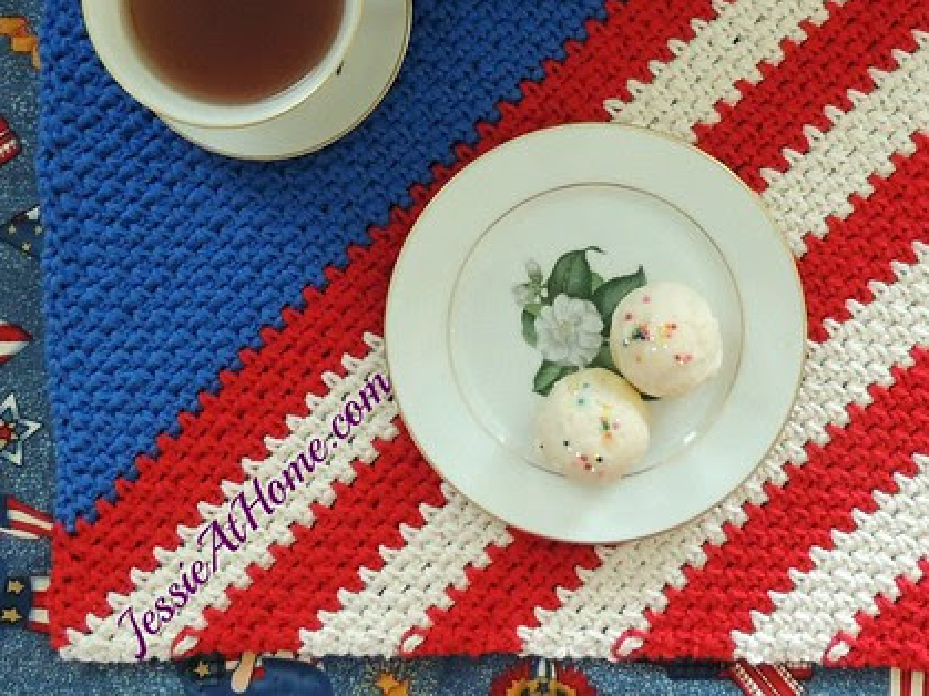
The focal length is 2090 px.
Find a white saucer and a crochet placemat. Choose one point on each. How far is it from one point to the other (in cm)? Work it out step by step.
White saucer: pixel (630, 231), depth ≈ 79.1 cm
Crochet placemat: pixel (533, 32), depth ≈ 80.0 cm
Offset across the image ≈ 8.5 cm
Depth offset = 80.0 - 79.1 = 0.9 cm
Distance = √(offset across the image² + depth offset²) = √(8.5² + 0.9²) = 8.5 cm
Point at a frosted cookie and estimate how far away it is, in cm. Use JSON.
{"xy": [593, 426], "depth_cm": 76.0}
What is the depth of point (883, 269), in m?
0.797
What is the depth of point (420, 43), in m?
0.799
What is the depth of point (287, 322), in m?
0.793
